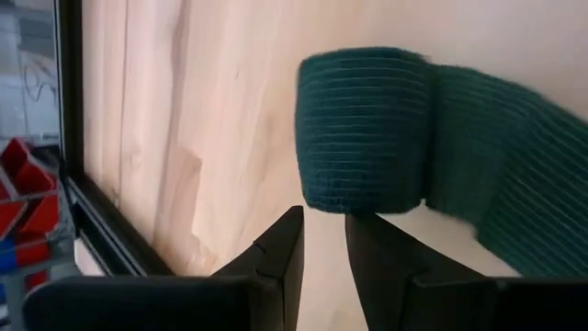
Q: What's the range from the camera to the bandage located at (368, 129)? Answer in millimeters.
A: 92
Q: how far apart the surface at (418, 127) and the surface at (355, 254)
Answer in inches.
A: 2
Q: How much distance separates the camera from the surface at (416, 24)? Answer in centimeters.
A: 11
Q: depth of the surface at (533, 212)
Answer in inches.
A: 4
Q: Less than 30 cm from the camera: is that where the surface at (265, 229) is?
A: yes
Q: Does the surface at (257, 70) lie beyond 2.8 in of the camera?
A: yes
